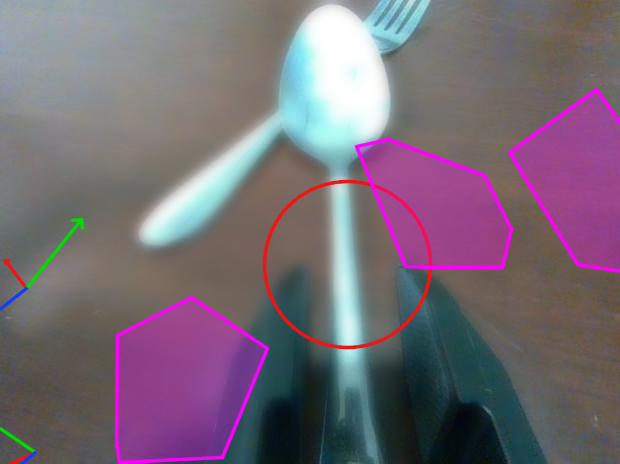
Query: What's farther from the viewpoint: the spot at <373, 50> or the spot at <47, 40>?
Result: the spot at <47, 40>
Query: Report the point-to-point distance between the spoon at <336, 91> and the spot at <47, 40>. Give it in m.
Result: 0.167 m
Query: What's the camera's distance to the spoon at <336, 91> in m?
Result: 0.124 m
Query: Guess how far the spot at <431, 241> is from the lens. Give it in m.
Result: 0.116 m
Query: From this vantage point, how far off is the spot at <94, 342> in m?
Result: 0.106 m
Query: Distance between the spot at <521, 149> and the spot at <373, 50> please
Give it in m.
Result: 0.061 m
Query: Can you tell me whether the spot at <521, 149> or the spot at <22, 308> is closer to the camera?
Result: the spot at <22, 308>
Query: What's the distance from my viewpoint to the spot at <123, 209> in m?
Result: 0.129 m
